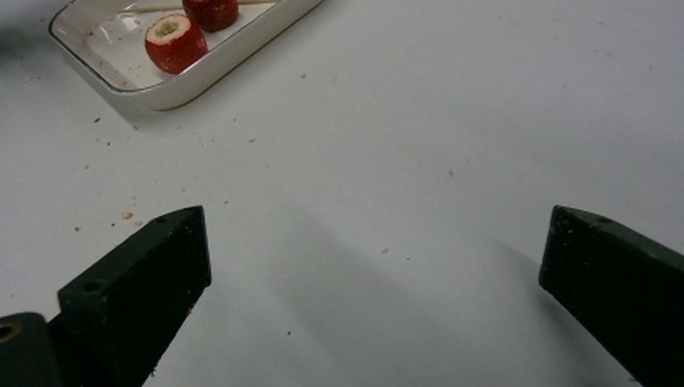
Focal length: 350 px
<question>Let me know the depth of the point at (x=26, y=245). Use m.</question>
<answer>around 0.149 m</answer>
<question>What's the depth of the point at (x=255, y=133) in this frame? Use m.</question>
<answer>around 0.160 m</answer>
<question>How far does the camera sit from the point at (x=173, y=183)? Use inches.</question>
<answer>around 6.0 in</answer>
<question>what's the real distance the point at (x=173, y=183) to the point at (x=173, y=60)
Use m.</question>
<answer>around 0.072 m</answer>
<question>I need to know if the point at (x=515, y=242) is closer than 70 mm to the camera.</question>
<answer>no</answer>
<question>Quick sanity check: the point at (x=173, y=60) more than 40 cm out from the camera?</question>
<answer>no</answer>
